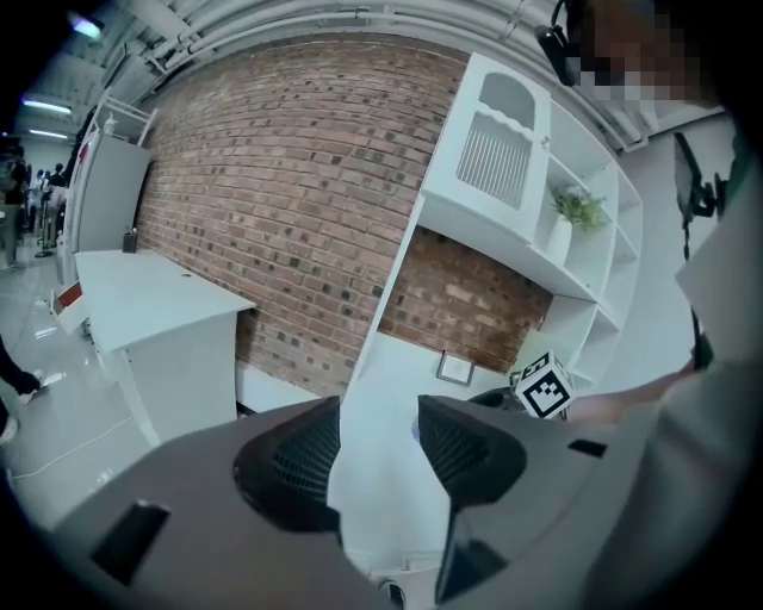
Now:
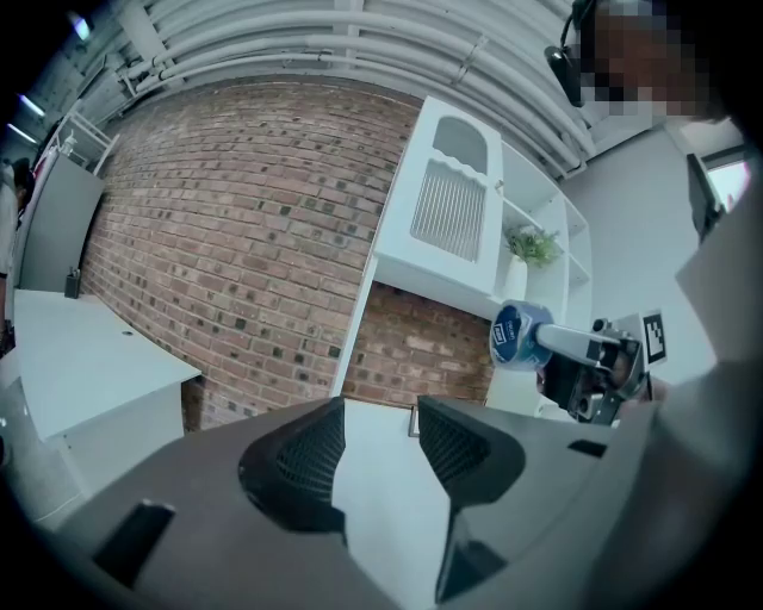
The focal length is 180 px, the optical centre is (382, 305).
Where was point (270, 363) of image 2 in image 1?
[319, 298]
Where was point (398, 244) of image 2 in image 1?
[444, 183]
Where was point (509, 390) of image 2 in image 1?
[542, 351]
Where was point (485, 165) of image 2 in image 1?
[532, 121]
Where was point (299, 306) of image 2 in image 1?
[349, 247]
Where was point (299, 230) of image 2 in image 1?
[350, 178]
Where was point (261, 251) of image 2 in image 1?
[315, 198]
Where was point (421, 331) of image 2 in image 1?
[461, 281]
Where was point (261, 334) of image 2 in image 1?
[313, 271]
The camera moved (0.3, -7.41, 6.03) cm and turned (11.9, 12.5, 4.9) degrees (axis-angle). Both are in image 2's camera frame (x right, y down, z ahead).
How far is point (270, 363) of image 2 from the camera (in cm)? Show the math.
In image 1: (319, 298)
Lens distortion: too large to triangulate
Estimated depth ~ 61.5 cm
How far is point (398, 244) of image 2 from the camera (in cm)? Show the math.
In image 1: (444, 183)
Lens distortion: too large to triangulate
Estimated depth ~ 36.5 cm
